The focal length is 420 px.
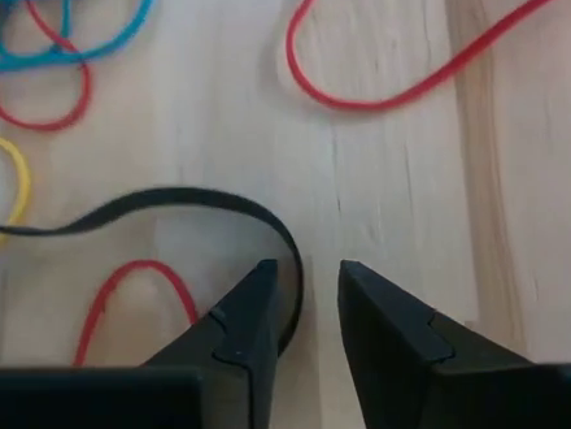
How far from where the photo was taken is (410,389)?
67 mm

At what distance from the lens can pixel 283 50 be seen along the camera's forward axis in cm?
12.4

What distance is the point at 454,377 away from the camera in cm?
5.6

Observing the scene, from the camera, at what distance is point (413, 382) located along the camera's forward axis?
6.6 cm

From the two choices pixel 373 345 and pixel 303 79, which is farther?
pixel 303 79

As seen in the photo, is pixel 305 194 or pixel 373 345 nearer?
pixel 373 345

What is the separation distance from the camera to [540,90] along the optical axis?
0.395 ft

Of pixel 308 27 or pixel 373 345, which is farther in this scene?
pixel 308 27

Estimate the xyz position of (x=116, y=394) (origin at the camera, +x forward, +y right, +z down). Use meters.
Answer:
(0.034, -0.014, 0.015)

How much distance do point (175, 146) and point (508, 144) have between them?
0.307ft

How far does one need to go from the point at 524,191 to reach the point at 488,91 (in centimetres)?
3.0

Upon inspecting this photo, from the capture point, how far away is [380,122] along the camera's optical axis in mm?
120

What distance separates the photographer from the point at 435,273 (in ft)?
0.378

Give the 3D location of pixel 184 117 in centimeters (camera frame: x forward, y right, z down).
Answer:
(12.2, -2.9, -2.8)

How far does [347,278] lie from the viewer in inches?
3.91

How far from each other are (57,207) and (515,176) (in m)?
0.129

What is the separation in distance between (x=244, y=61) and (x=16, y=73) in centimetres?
7.0

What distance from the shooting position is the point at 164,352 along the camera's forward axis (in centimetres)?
6.1

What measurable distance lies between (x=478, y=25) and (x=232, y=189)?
0.086m

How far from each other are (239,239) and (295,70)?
5.1cm

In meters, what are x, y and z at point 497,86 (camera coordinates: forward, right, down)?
(0.121, 0.060, -0.036)
